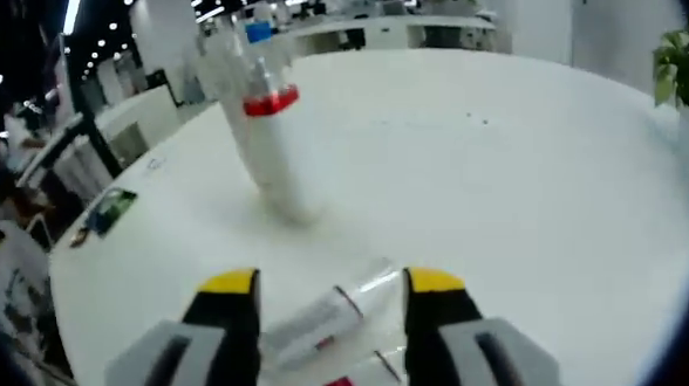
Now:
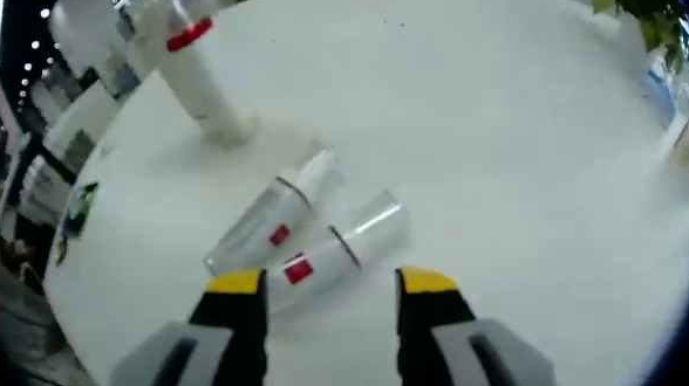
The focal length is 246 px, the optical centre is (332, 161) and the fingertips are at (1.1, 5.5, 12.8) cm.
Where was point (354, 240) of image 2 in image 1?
[397, 357]
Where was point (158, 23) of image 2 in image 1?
[238, 77]
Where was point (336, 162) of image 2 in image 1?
[396, 276]
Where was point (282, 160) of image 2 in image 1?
[343, 261]
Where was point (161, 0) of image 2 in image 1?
[245, 55]
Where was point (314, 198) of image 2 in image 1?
[366, 311]
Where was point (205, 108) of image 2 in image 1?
[272, 177]
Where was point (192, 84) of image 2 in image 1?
[264, 152]
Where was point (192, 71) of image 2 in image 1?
[267, 140]
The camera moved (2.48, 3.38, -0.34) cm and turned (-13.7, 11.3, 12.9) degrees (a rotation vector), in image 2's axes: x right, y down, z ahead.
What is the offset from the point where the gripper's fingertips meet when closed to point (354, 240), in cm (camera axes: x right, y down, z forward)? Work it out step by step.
Same point in image 1: (397, 357)
Lens distortion: too large to triangulate
Estimated depth ≈ 12.8 cm
Right of the camera ≈ 1.2 cm
Down from the camera ≈ 4.3 cm
From the fingertips = (right, down, depth) - fingertips = (1.2, 4.3, 12.8) - (1.1, 5.5, 12.8) = (0.1, -1.2, 0.0) cm
If I closed now, would that point be between the fingertips? maybe
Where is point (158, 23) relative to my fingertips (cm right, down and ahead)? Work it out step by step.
Same point in image 1: (238, 77)
Lens distortion: too large to triangulate
Estimated depth ≈ 15.0 cm
Right of the camera ≈ -15.3 cm
Down from the camera ≈ -12.2 cm
From the fingertips = (right, down, depth) - fingertips = (-15.3, -12.2, 15.0) - (1.1, 5.5, 12.8) = (-16.4, -17.7, 2.2) cm
If I closed now, would that point be between the fingertips? no
